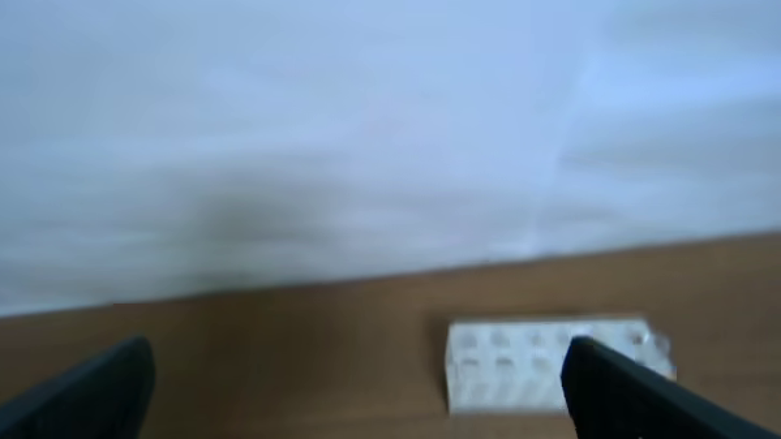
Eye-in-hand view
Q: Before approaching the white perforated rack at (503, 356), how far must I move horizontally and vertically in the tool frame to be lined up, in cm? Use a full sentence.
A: Aligning the claw with the white perforated rack at (503, 356) in the gripper's frame takes 12.3 cm to the right and 20.5 cm down.
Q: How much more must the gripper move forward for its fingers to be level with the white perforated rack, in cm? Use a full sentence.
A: The white perforated rack lies ahead of the gripper tips, along the gripper axis, by 20.2 cm.
